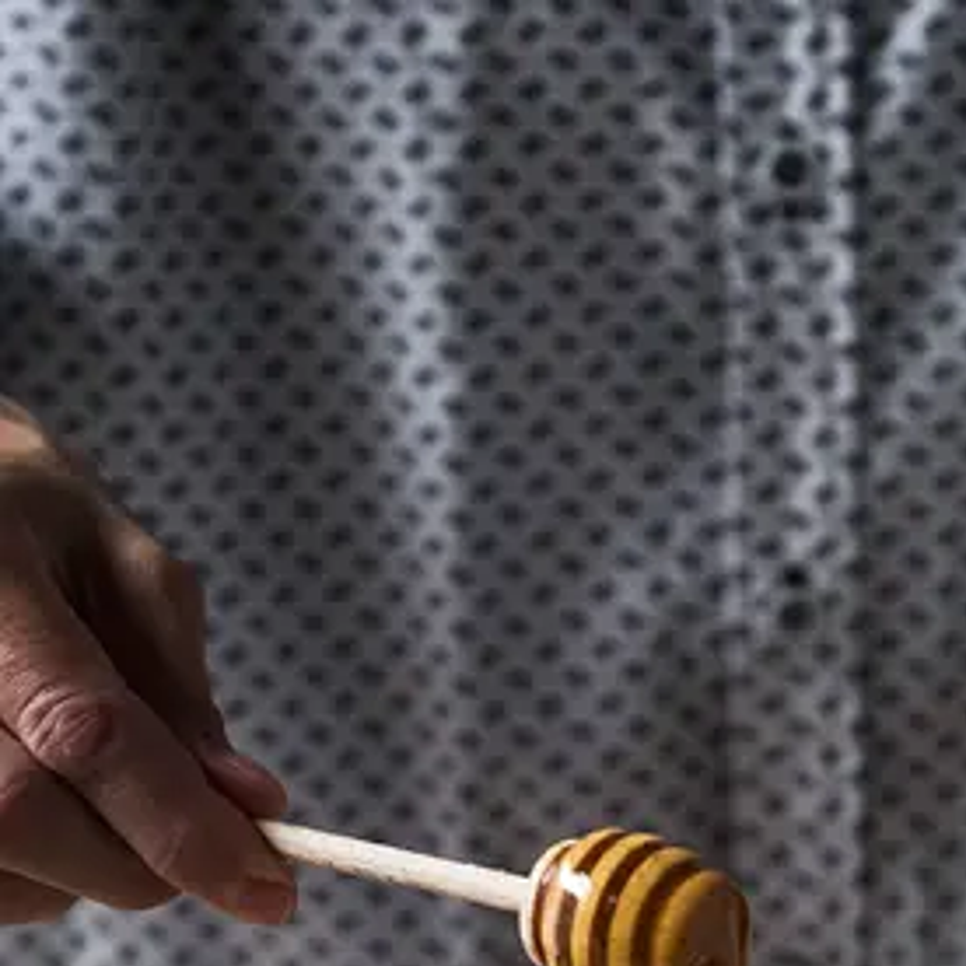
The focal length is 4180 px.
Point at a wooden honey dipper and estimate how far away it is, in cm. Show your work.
Pixel: (586, 915)
Edge pixels: (260, 827), (747, 960)
Span in the image = √((747 - 260)² + (960 - 827)²) = 505 px
Real span ≈ 8.1 cm
Depth = focal length × real span / span in the image = 4180 × 8.1 / 505 = 67.0 cm
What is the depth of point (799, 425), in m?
1.004
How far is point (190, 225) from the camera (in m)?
1.003
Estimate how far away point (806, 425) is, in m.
1.003
